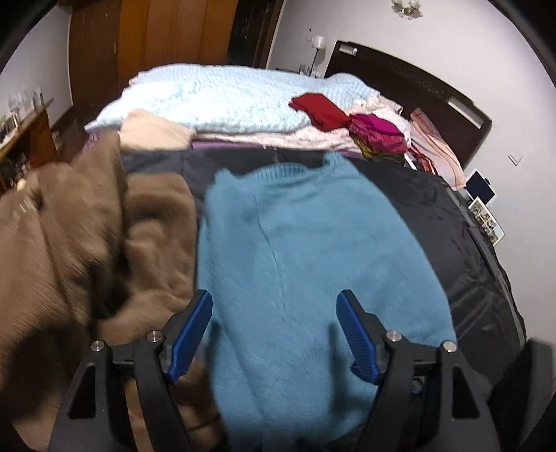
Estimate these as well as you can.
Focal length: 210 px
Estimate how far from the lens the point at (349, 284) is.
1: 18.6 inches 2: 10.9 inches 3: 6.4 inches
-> 3
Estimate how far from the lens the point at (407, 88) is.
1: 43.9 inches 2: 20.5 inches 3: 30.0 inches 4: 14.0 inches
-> 1
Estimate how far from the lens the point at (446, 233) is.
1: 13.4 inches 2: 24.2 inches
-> 1
